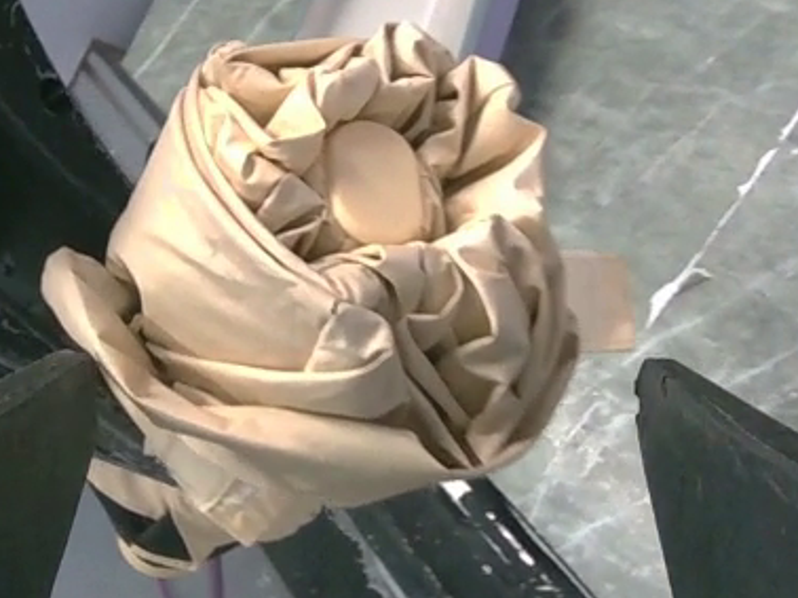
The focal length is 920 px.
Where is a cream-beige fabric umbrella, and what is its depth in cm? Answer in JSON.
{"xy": [324, 322], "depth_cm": 12.7}
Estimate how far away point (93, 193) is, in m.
0.206
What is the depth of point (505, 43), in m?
0.474
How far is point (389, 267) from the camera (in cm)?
12.8
